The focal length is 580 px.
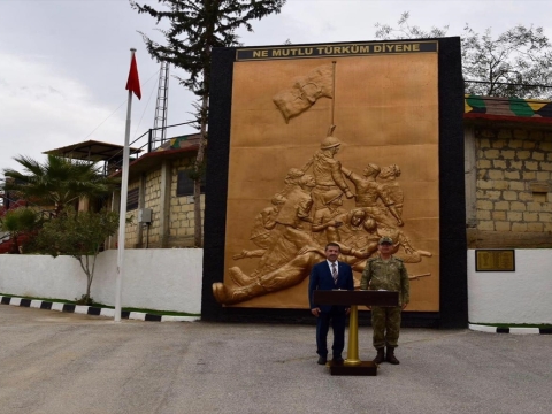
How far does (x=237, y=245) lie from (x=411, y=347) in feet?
14.2

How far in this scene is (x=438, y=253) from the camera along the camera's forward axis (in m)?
10.4

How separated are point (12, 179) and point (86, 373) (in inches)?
565

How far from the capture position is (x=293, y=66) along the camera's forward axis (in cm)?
1167

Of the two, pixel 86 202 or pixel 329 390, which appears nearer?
pixel 329 390

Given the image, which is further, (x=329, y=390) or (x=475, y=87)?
(x=475, y=87)

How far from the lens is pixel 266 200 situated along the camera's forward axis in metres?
11.4

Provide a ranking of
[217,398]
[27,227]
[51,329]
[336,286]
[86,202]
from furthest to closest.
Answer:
1. [86,202]
2. [27,227]
3. [51,329]
4. [336,286]
5. [217,398]

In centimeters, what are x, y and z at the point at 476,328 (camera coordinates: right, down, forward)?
(364, 221, 1026)

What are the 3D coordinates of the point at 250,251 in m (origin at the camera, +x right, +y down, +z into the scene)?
(-0.50, 0.86, 11.26)

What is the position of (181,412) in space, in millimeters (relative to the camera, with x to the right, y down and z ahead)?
(-766, 1665, 4743)

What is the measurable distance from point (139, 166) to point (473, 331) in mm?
13502

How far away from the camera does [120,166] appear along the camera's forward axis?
80.9 ft

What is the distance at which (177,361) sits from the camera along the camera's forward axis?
6.99m

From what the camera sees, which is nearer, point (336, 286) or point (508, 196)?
point (336, 286)

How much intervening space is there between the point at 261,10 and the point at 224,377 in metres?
14.6

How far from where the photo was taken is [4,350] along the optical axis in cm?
783

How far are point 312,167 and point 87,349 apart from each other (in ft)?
17.3

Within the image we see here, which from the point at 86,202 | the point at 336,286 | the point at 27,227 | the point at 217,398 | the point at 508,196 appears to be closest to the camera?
the point at 217,398

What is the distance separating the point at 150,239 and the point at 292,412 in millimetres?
15855

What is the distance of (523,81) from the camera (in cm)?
2434

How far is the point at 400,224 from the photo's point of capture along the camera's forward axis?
34.7ft

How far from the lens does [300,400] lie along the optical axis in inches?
199
